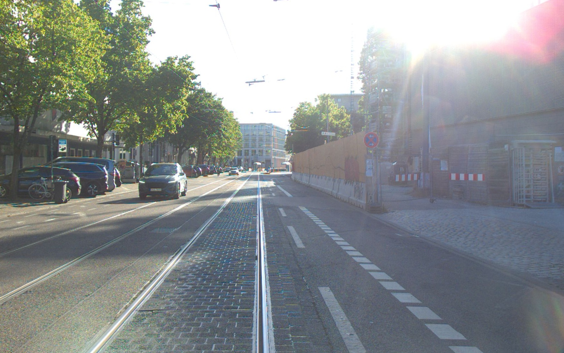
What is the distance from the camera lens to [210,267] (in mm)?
8197

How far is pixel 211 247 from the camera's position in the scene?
33.4 feet

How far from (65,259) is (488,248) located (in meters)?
8.18

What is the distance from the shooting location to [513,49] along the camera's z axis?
137ft

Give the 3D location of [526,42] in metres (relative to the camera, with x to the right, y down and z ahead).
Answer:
(18.17, -9.49, 40.29)

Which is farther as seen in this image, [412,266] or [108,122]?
[108,122]

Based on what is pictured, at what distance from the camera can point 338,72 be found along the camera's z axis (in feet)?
91.6

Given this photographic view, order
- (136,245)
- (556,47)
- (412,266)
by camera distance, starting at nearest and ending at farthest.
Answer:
1. (412,266)
2. (136,245)
3. (556,47)

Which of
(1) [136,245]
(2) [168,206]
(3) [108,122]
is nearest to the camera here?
(1) [136,245]

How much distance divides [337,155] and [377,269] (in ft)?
72.5

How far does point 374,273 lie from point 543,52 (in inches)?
1429

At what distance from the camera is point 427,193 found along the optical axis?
27606 mm

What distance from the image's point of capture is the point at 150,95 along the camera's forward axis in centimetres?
3513

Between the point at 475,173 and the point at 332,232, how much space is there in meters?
11.3

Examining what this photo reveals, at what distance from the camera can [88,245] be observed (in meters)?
10.1

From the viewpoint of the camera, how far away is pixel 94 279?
7.03 m

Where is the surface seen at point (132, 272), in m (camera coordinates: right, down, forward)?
(-2.14, 1.30, 7.70)

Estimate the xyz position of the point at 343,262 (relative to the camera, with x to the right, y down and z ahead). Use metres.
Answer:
(0.99, 1.32, 8.74)

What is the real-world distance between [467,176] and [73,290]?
18.6 meters

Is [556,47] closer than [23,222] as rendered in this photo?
No

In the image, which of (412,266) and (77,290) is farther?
(412,266)

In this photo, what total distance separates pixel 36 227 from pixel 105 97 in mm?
20867

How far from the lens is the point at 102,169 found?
2818 cm
